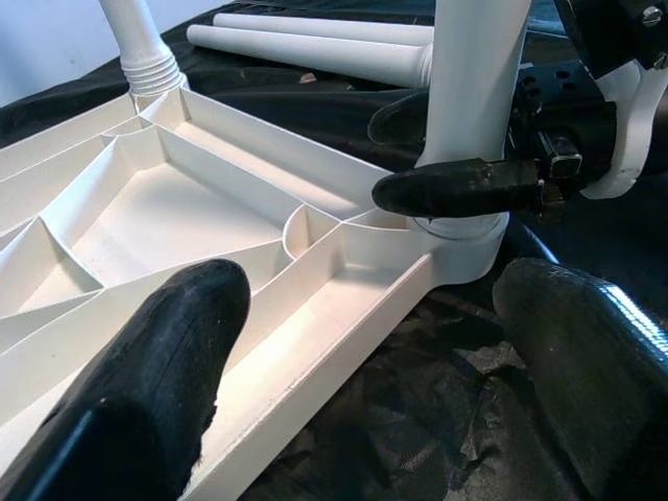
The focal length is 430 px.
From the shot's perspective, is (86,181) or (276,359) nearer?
(276,359)

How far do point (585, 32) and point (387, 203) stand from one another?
0.316ft

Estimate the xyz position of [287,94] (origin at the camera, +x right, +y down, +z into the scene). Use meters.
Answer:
(-0.049, -0.148, 0.393)

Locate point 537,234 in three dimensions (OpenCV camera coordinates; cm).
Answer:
(11.2, -1.1, 24.0)

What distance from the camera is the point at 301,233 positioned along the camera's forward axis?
230 millimetres

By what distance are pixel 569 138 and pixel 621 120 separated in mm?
19

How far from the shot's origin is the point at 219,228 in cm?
26.4

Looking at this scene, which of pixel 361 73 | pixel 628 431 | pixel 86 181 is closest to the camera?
pixel 628 431

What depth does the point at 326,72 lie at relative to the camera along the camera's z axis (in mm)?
427

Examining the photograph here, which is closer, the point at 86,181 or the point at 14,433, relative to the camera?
the point at 14,433

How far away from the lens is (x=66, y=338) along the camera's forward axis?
18.9 centimetres

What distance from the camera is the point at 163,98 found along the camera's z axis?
1.161 ft

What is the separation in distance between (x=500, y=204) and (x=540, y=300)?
0.10 meters

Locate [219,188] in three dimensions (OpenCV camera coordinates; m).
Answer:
(-0.083, -0.045, 0.292)

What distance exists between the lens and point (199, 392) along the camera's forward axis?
0.07 m

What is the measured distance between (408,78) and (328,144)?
0.320 feet

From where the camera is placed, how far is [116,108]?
36.2 cm

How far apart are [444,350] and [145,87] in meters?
0.33

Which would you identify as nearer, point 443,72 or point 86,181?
point 443,72

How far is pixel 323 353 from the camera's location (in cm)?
16.1

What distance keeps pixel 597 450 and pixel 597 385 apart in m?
0.01

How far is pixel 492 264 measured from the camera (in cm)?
21.5

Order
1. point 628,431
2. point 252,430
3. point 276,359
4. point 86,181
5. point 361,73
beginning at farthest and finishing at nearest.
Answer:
1. point 361,73
2. point 86,181
3. point 276,359
4. point 252,430
5. point 628,431
